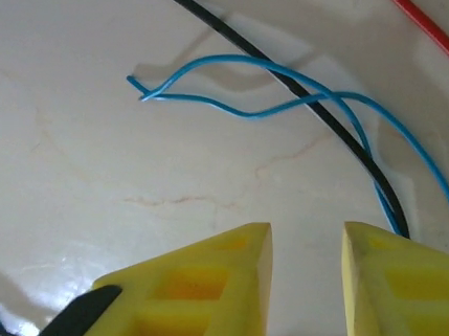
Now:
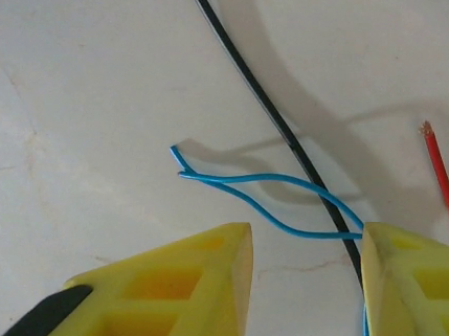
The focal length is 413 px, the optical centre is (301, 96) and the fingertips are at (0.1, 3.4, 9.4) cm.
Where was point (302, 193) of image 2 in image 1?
[255, 75]
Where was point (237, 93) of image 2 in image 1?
[155, 1]
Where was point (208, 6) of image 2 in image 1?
out of view
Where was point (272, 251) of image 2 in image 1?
[257, 145]
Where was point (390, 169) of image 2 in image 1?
[332, 9]
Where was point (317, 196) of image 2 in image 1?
[268, 72]
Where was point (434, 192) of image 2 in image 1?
[394, 13]
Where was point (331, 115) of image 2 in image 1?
out of view
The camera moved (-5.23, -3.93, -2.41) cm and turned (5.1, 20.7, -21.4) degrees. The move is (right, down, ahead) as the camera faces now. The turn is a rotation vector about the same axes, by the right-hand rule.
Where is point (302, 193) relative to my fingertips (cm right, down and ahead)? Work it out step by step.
In image 1: (255, 75)
Lens distortion: small
Without the rotation = (255, 75) rotated by (-5.1, -20.7, 21.4) degrees = (100, 64)
Parallax in x = 100 - 302 = -202 px
Pixels from centre = 100 - 301 = -201 px
Depth = (focal length * move right - pixels from centre * move ahead) / parallax = (413 * (-5.23) - (-201) * (-2.41)) / (-202) = (-2159.99 - 484.41) / (-202) = -2644.4 / (-202) = 13.1 cm
Right of the camera = (x - centre x) * depth / focal length = (302 - 301) * 13.1 / 413 = 0.0 cm
Down from the camera = (y - centre y) * depth / focal length = (193 - 96) * 13.1 / 413 = 3.1 cm
Offset = (right, down, depth) - fingertips = (0.0, 3.1, 13.1) - (0.1, 3.4, 9.4) = (-0.1, -0.3, 3.7) cm
Would the fingertips close on that exact spot? no
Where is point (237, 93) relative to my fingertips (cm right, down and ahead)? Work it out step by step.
In image 1: (155, 1)
Lens distortion: small
Without the rotation = (155, 1) rotated by (-5.1, -20.7, 21.4) degrees = (15, -62)
Parallax in x = 15 - 237 = -222 px
Pixels from centre = 15 - 301 = -286 px
Depth = (focal length * move right - pixels from centre * move ahead) / parallax = (413 * (-5.23) - (-286) * (-2.41)) / (-222) = (-2159.99 - 689.26) / (-222) = -2849.25 / (-222) = 12.8 cm
Right of the camera = (x - centre x) * depth / focal length = (237 - 301) * 12.8 / 413 = -2.0 cm
Down from the camera = (y - centre y) * depth / focal length = (93 - 96) * 12.8 / 413 = -0.1 cm
Offset = (right, down, depth) - fingertips = (-2.0, -0.1, 12.8) - (0.1, 3.4, 9.4) = (-2.1, -3.5, 3.4) cm
Would the fingertips close on that exact spot? no
